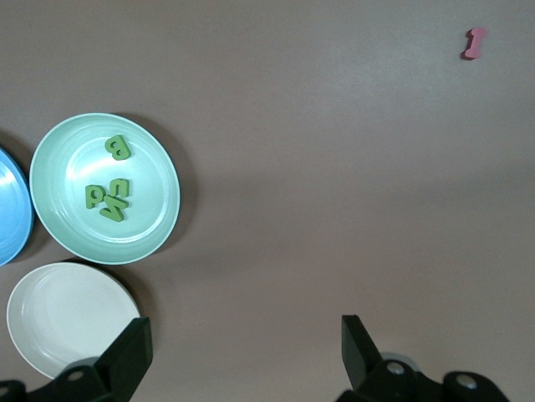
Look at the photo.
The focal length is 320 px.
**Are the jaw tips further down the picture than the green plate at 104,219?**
yes

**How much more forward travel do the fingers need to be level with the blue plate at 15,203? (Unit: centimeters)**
about 28.8 centimetres

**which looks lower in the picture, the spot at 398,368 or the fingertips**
the spot at 398,368

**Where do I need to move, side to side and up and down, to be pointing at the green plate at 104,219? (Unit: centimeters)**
left: 21.3 centimetres, up: 0.3 centimetres

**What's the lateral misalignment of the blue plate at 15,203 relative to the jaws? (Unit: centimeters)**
left: 33.8 centimetres

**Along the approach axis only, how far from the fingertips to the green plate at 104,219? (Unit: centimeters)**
about 28.4 centimetres

